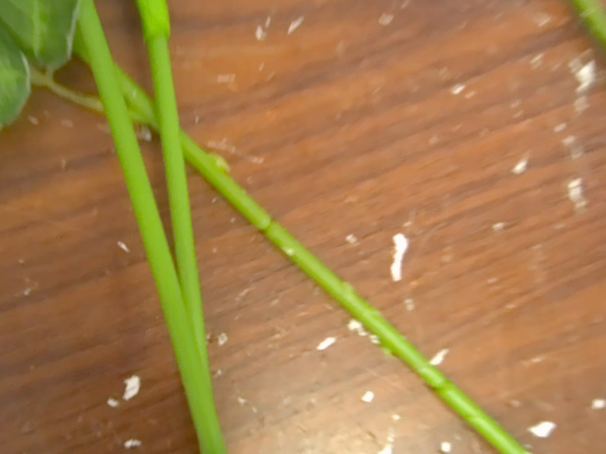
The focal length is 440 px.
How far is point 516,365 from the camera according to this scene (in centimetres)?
15.3

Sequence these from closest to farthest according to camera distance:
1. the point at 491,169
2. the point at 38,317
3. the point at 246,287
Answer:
the point at 38,317 → the point at 246,287 → the point at 491,169

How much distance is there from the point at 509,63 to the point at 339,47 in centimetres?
5.9

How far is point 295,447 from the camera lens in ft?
0.41

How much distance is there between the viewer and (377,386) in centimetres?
13.5

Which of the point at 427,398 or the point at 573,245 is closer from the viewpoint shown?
the point at 427,398

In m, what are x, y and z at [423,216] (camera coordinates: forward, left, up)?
(0.145, -0.035, 0.002)

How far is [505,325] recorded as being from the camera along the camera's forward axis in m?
0.15

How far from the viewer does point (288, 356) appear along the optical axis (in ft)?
0.41

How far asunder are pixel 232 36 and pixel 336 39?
31mm

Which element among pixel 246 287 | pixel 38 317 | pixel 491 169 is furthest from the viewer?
pixel 491 169

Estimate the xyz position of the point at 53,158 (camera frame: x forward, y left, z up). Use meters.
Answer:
(0.106, 0.064, 0.016)

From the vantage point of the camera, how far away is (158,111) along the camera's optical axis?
0.371ft

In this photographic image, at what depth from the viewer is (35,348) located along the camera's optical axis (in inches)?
3.98

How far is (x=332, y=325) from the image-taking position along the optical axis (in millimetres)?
131

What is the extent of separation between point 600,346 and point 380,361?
0.08 m

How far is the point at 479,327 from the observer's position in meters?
0.15

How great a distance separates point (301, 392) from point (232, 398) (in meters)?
0.02

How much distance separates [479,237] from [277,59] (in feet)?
0.27

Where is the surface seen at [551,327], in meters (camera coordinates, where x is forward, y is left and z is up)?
(0.159, -0.078, -0.031)

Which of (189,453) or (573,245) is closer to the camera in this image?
(189,453)
